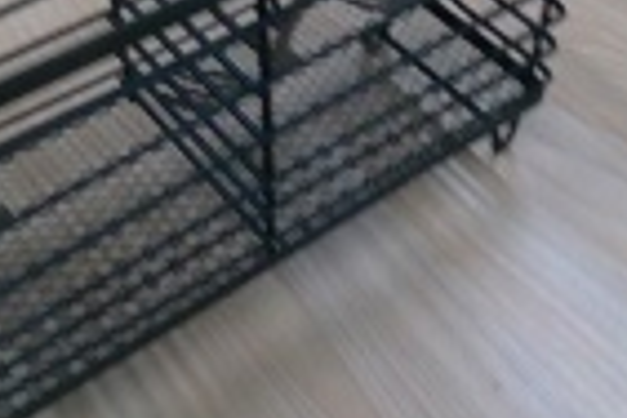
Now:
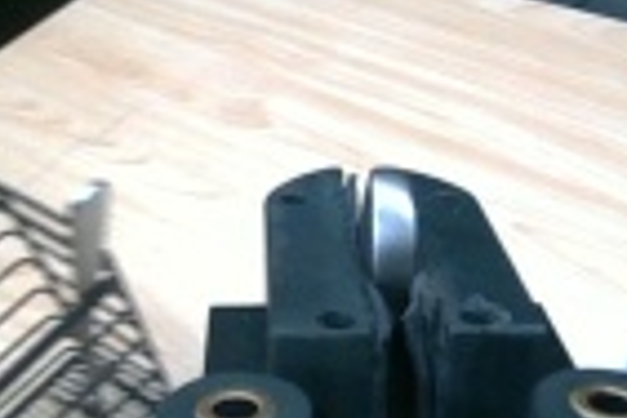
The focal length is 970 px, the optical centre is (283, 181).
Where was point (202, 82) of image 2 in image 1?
out of view
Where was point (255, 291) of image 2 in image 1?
out of view
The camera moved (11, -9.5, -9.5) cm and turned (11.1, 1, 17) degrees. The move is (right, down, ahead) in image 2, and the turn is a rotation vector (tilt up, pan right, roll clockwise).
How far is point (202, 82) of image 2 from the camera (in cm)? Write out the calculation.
Match in image 1: out of view, so can't triangulate
Depth ≈ 63.1 cm
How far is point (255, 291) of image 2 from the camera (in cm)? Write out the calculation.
Match in image 1: out of view, so can't triangulate
Depth ≈ 48.3 cm
